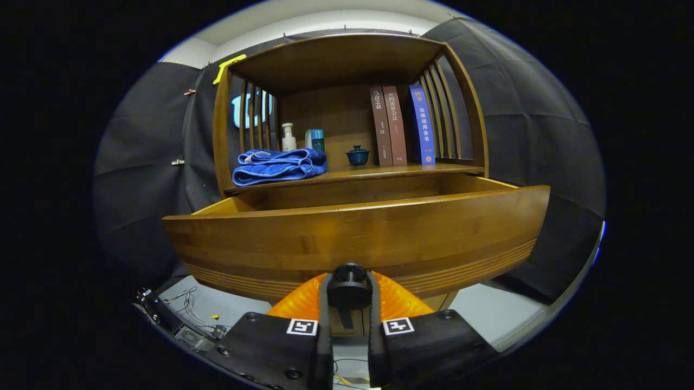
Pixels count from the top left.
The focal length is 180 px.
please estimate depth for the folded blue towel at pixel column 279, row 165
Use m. 0.310 meters
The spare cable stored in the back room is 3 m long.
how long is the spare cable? 3 m
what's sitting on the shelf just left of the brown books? small dark teal lidded pot
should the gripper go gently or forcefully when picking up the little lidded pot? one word gently
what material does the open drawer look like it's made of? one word wood
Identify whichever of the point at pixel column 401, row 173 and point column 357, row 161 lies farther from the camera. Point column 357, row 161
